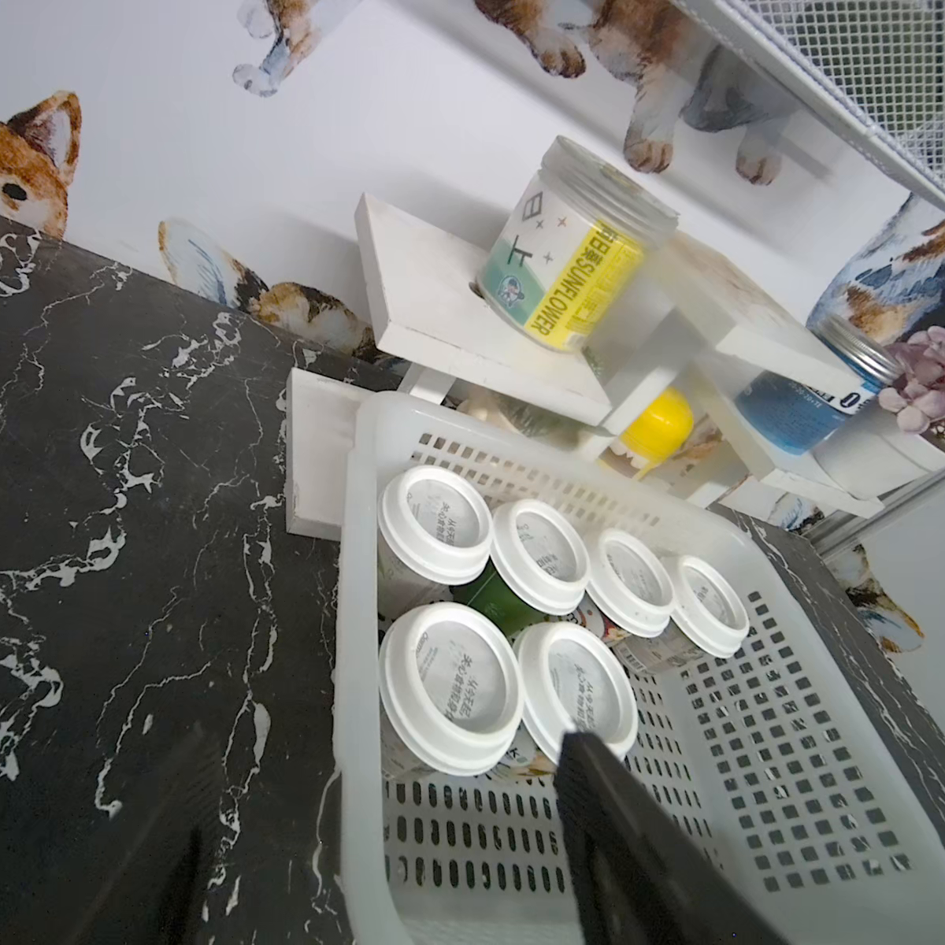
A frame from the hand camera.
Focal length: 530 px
Operator: Which direction, left or right, aligns the end effector with the yogurt cup @ (449, 674)?
Robot: right
Operator: Which way to the jar @ (580, 231) from the tool tip, left or right?
Robot: right
Operator: After going 0.15 m forward, am I still short of the jar @ (580, 231)?
Robot: yes
